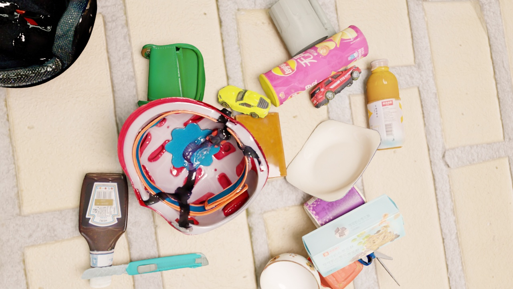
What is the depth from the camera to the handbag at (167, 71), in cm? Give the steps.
Edges: (139, 100), (202, 100)
True span across the line of sight: about 11.8 cm
Apparent span = 202 - 139 = 63 px
Focal length: about 370 px
Depth = focal length * true span / apparent span = 370 * 11.8 / 63 = 69.3 cm
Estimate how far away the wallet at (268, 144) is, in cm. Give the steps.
Edges: (269, 112), (277, 177)
True span across the line of sight: about 12.8 cm
Apparent span = sqrt((277 - 269)^2 + (177 - 112)^2) = 65 px
Depth = focal length * true span / apparent span = 370 * 12.8 / 65 = 72.9 cm
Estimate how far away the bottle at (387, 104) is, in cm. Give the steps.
Edges: (378, 59), (388, 148)
True span across the line of sight: about 19.0 cm
Apparent span = sqrt((388 - 378)^2 + (148 - 59)^2) = 90 px
Depth = focal length * true span / apparent span = 370 * 19.0 / 90 = 78.1 cm
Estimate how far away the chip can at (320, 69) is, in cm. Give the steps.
Edges: (264, 93), (364, 36)
True span across the line of sight: about 22.5 cm
Apparent span = sqrt((364 - 264)^2 + (93 - 36)^2) = 115 px
Depth = focal length * true span / apparent span = 370 * 22.5 / 115 = 72.4 cm
